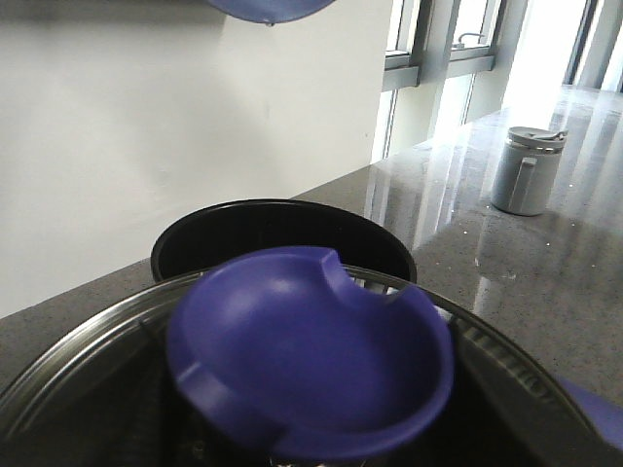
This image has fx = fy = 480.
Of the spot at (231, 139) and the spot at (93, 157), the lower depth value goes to the spot at (93, 157).
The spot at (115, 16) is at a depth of 42.9 centimeters.
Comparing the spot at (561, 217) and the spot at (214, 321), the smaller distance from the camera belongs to the spot at (214, 321).
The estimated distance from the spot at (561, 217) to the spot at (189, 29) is 62.3 centimeters.
